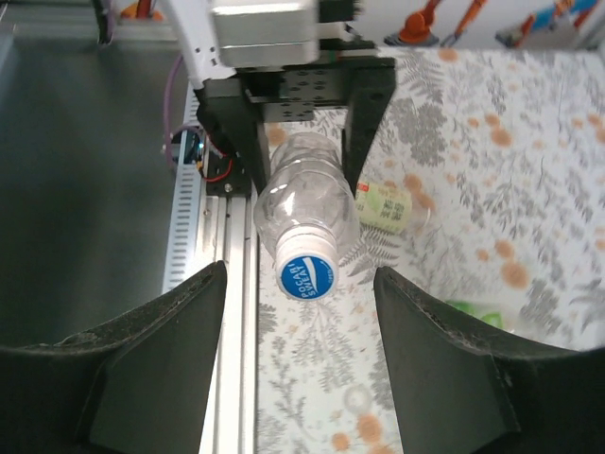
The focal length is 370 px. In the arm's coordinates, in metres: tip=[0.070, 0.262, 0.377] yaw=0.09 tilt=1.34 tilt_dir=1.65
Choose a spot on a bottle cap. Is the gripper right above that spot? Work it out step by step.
Bottle cap: pixel (305, 253)
Spot straight below the gripper: (297, 292)
Error right in the picture ~ 0.003 m
Error up in the picture ~ 0.015 m
Picture right, in the arm's axes = (cos(yaw), sin(yaw)) = (cos(0.09), sin(0.09)) = (0.996, 0.090)
Picture up, in the arm's axes = (-sin(yaw), cos(yaw)) = (-0.090, 0.996)
Move = error right * picture right + error up * picture up = 0.003 * (0.996, 0.090) + 0.015 * (-0.090, 0.996) = (0.002, 0.015) m
Goal = tip + move = (0.070, 0.262) + (0.002, 0.015) = (0.072, 0.277) m
Length of the move = sqrt(0.002**2 + 0.015**2) = 0.015 m
Lined up (within 0.02 m)? 0.015 < 0.02, so yes
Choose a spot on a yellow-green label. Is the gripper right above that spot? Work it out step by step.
Yellow-green label: pixel (383, 205)
Spot straight below the gripper: (297, 292)
Error right in the picture ~ 0.132 m
Error up in the picture ~ 0.216 m
Picture right, in the arm's axes = (cos(yaw), sin(yaw)) = (cos(0.09), sin(0.09)) = (0.996, 0.090)
Picture up, in the arm's axes = (-sin(yaw), cos(yaw)) = (-0.090, 0.996)
Move = error right * picture right + error up * picture up = 0.132 * (0.996, 0.090) + 0.216 * (-0.090, 0.996) = (0.112, 0.227) m
Goal = tip + move = (0.070, 0.262) + (0.112, 0.227) = (0.182, 0.489) m
Length of the move = sqrt(0.112**2 + 0.227**2) = 0.253 m
Lined up (within 0.02 m)? 0.253 >= 0.02, so no
